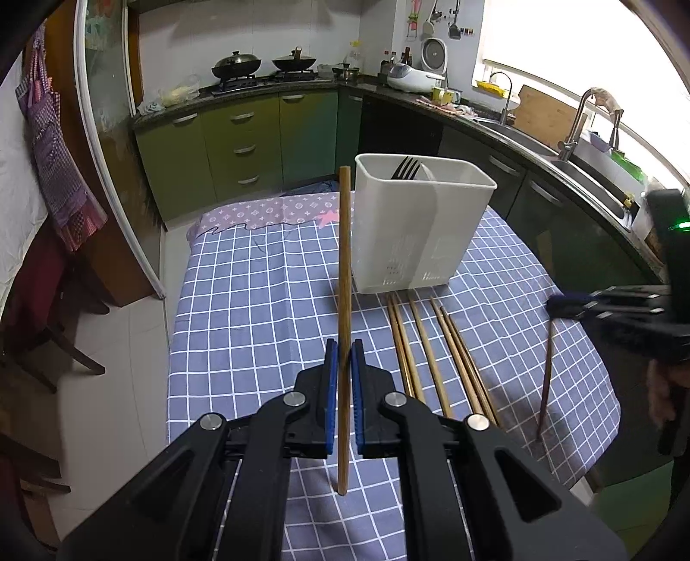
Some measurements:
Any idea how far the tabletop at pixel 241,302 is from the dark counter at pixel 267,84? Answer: About 156.2 centimeters.
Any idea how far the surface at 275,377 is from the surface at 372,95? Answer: About 142.9 centimeters.
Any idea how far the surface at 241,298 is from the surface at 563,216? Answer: About 88.6 centimeters.
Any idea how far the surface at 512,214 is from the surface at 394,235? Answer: About 78.0 centimeters.
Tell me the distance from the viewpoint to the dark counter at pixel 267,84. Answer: About 122.6 centimeters.
